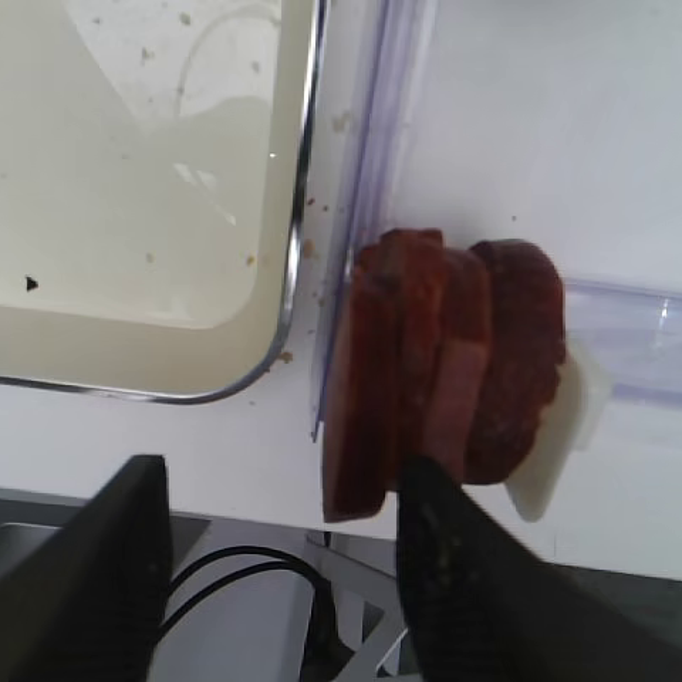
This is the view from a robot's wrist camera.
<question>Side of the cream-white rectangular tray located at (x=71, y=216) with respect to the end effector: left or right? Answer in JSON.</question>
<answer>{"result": "left"}</answer>
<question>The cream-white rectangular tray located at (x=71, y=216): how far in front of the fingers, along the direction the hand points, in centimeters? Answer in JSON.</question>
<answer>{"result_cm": 8.9}</answer>
